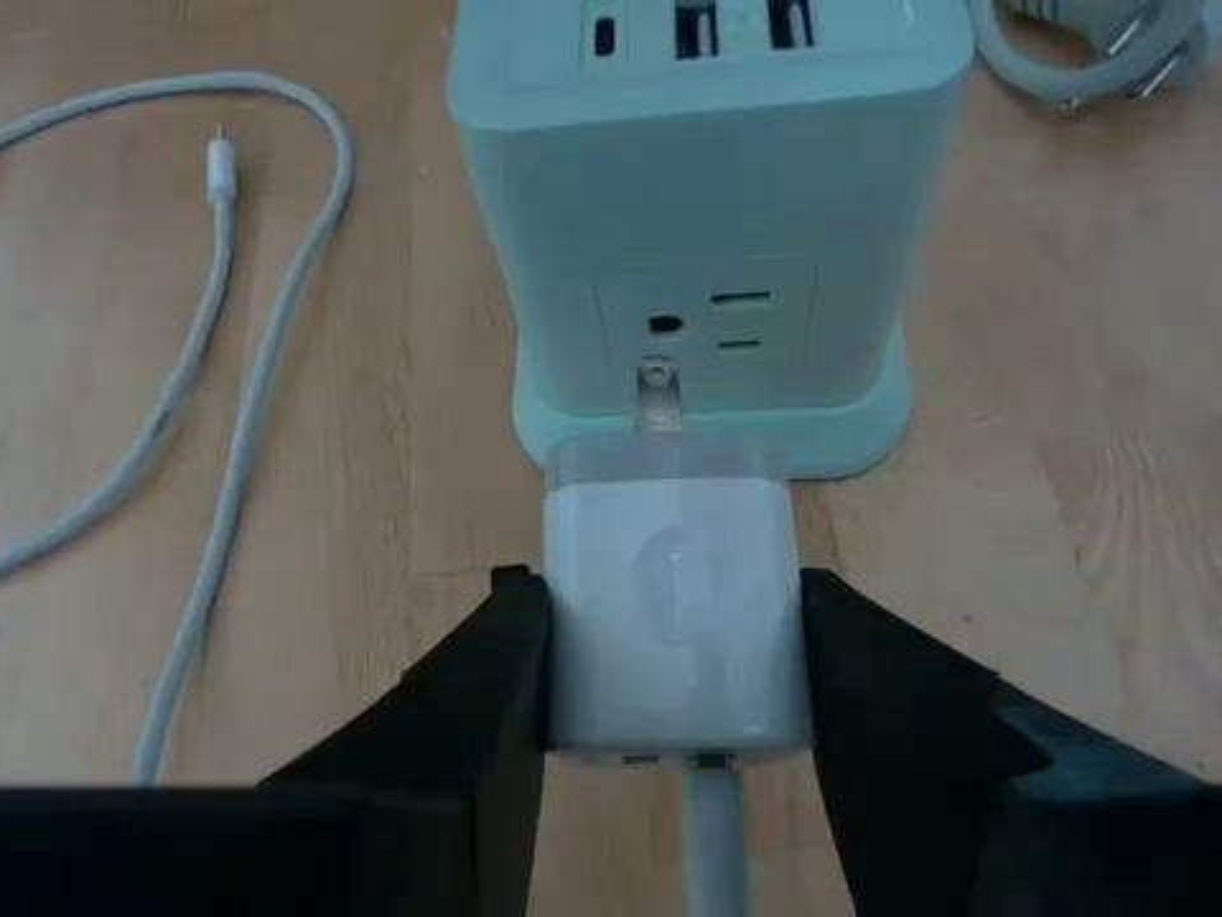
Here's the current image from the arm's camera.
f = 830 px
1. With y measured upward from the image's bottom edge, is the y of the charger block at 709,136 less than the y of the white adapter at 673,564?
no
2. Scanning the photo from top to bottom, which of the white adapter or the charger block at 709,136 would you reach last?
the white adapter
